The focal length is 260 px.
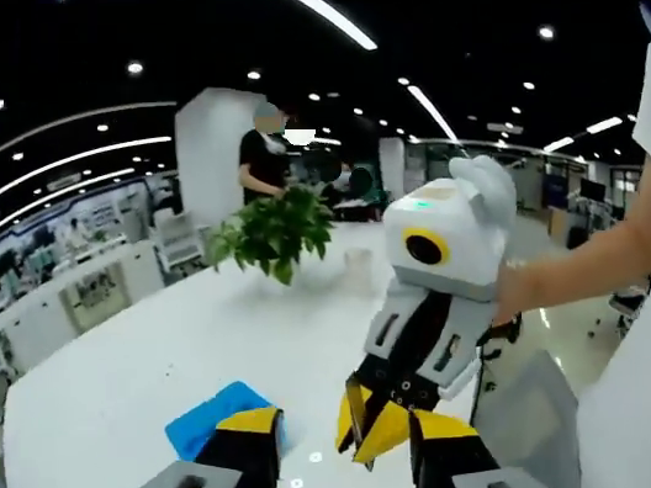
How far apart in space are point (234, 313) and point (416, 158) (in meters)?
5.446

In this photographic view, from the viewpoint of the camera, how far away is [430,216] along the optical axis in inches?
4.97

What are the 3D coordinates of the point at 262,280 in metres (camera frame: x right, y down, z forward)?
(-0.241, 0.132, 0.958)

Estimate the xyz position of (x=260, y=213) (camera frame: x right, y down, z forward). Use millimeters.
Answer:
(-185, -89, 731)

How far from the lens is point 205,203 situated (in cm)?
313.3

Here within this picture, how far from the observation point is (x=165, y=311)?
770mm

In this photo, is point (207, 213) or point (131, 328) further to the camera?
point (207, 213)

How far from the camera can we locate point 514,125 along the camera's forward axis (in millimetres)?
3930

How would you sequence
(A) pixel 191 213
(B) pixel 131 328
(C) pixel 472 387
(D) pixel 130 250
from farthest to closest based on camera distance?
(A) pixel 191 213 → (D) pixel 130 250 → (B) pixel 131 328 → (C) pixel 472 387

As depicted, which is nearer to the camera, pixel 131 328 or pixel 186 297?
pixel 131 328

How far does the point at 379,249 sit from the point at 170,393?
1.020 m

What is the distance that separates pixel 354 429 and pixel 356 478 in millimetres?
224

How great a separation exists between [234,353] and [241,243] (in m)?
0.315

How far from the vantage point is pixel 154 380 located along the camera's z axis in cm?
43.8

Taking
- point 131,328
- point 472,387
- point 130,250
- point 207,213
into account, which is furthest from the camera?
point 207,213

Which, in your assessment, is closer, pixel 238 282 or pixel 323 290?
pixel 323 290

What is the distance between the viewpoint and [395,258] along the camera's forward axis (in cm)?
15.9

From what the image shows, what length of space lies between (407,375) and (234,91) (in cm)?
365.7

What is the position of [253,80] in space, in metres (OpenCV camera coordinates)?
(-0.982, -2.195, 2.878)

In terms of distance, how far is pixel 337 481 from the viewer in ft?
0.768

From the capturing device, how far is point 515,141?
13.676ft

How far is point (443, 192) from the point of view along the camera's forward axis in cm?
13.6

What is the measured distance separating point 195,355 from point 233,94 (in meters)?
3.342
